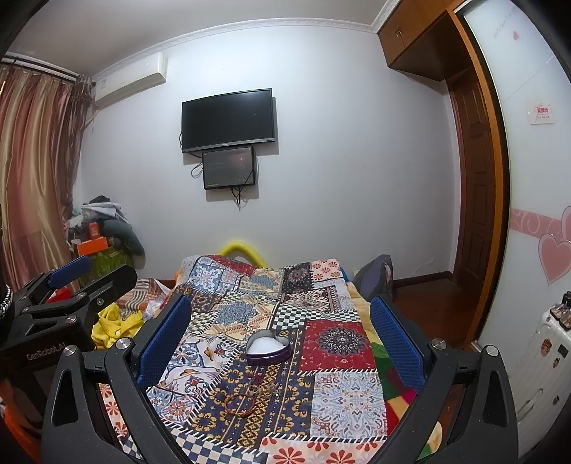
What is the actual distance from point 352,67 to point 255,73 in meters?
0.827

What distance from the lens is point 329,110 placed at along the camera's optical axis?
1.497 m

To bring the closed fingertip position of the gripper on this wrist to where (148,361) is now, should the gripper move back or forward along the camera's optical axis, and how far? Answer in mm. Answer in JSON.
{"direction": "back", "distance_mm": 59}

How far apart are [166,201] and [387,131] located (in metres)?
1.940

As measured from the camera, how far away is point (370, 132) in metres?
1.526

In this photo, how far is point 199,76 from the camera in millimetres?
1432

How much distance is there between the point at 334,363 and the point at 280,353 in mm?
114

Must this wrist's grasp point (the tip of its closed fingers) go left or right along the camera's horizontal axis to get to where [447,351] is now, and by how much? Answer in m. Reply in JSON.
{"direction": "right", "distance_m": 0.070}

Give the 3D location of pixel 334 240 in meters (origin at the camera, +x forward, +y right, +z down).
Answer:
(1.713, 0.445, 0.036)

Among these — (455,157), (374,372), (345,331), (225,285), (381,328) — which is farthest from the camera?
(455,157)

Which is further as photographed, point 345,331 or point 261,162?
point 261,162

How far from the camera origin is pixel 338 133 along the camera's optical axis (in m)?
1.538

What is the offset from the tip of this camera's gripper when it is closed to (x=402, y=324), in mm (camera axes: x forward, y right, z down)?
(-39, 60, 7)

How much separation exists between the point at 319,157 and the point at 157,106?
1484 millimetres

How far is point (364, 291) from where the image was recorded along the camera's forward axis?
4.993ft

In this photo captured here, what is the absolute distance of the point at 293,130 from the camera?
154.1 centimetres

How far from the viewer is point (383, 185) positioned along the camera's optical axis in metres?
1.616

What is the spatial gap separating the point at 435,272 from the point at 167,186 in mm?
2633

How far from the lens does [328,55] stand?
1380mm

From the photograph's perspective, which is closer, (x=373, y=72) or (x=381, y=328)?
(x=381, y=328)

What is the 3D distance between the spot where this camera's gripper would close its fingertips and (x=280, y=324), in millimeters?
479

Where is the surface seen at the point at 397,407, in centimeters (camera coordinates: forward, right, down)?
(24.0, 19.6, 28.2)

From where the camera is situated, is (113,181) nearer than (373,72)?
No

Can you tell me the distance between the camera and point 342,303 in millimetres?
726

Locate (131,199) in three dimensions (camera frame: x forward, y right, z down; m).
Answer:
(1.656, -1.333, -0.330)

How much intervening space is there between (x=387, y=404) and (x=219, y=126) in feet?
5.758

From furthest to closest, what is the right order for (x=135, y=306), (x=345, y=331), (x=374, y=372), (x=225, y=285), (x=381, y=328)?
(x=135, y=306), (x=225, y=285), (x=345, y=331), (x=374, y=372), (x=381, y=328)
